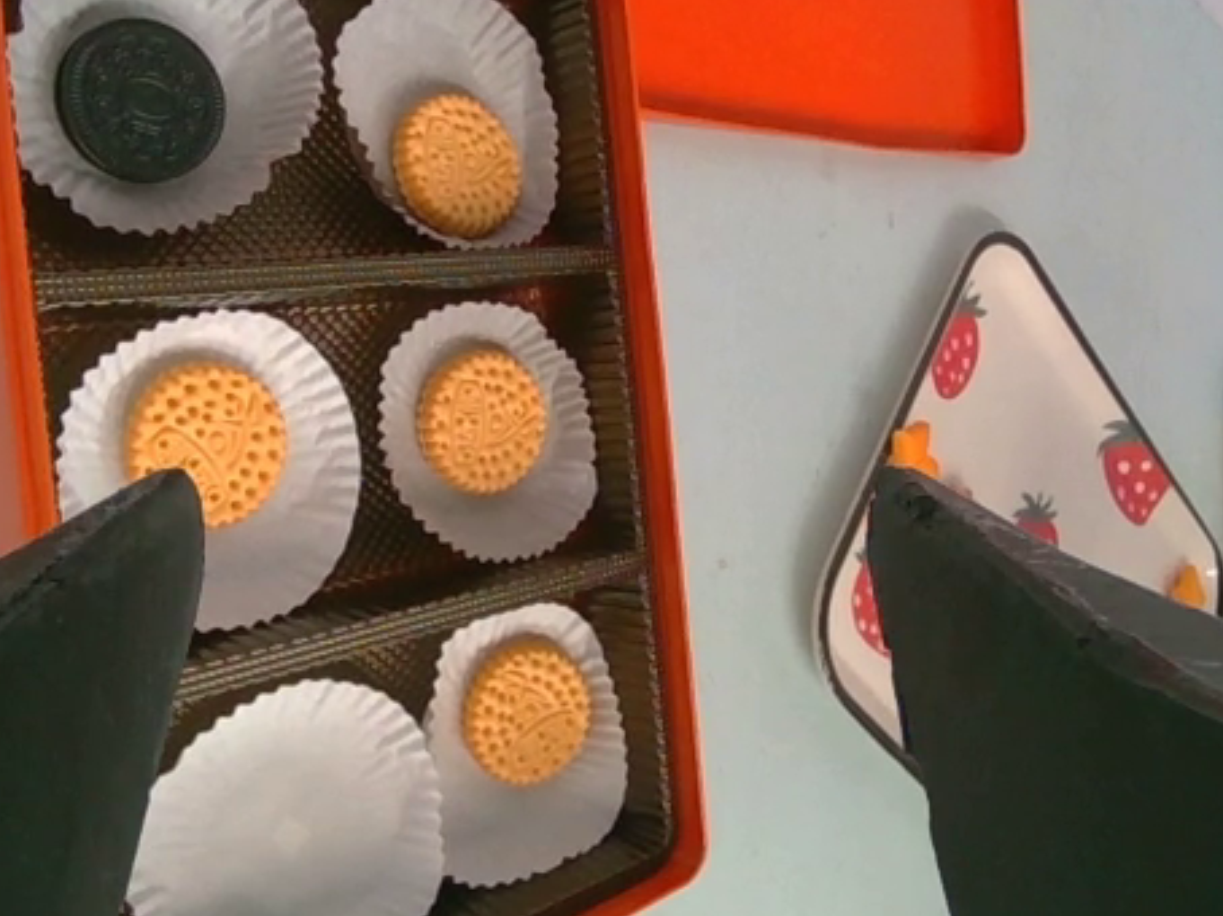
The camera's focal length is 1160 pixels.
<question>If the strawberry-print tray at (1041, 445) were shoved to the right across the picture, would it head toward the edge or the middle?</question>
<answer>the edge</answer>
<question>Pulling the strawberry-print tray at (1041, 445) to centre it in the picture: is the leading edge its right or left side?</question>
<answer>left</answer>
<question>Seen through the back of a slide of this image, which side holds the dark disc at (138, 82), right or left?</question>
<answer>right</answer>
